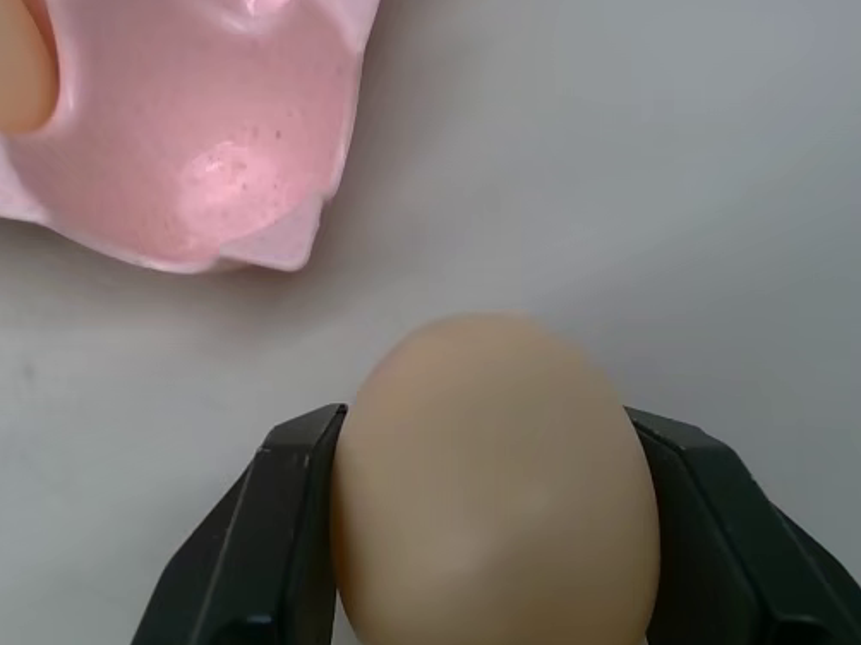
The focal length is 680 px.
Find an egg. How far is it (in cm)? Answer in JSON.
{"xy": [498, 520], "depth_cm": 7.0}
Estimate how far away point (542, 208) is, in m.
0.117
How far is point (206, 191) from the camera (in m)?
0.114
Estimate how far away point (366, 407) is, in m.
0.085
